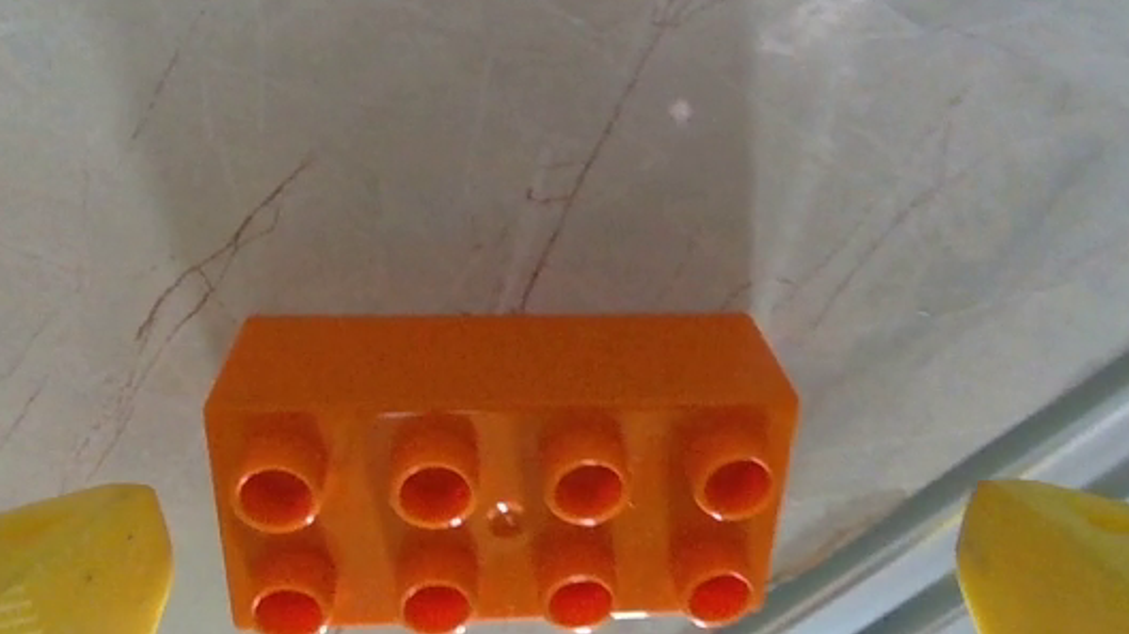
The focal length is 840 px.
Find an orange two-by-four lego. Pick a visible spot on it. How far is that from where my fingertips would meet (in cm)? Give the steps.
Where the fingertips would meet: pixel (562, 527), depth ≈ 9.3 cm
Orange two-by-four lego: pixel (500, 474), depth ≈ 9.2 cm
Ahead = object depth − fingertip depth = 9.2 − 9.3 = -0.1 cm
Right of the fingertips ≈ -0.7 cm
Down from the fingertips ≈ -0.6 cm
Straight-line distance = √(ahead² + right² + down²) = √((-0.1)² + (-0.7)² + (-0.6)²) = 0.9 cm
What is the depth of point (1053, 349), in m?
0.116
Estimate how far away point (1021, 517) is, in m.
0.082
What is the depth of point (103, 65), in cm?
8.9
